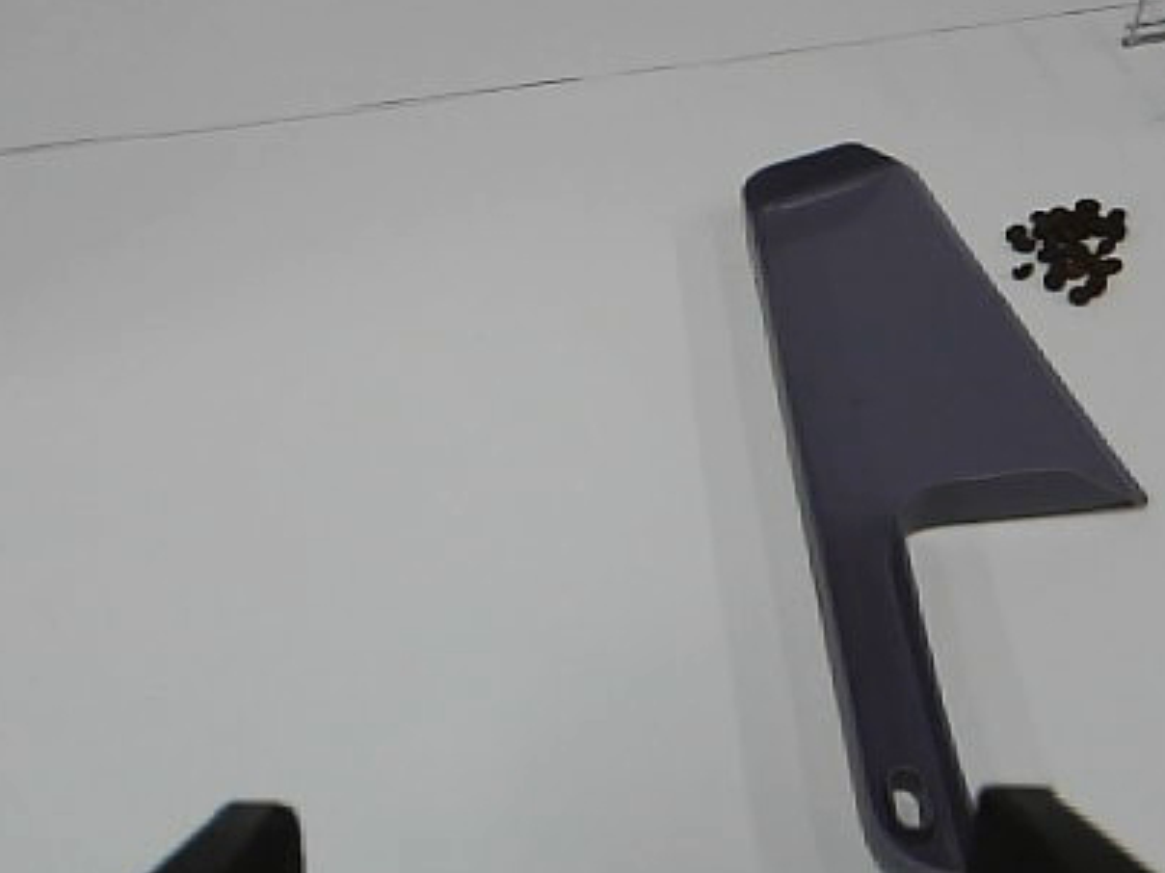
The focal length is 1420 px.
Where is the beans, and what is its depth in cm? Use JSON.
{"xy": [1071, 244], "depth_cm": 57.2}
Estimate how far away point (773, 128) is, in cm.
64.2
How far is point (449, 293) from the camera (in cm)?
57.9
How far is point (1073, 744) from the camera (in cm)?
41.7
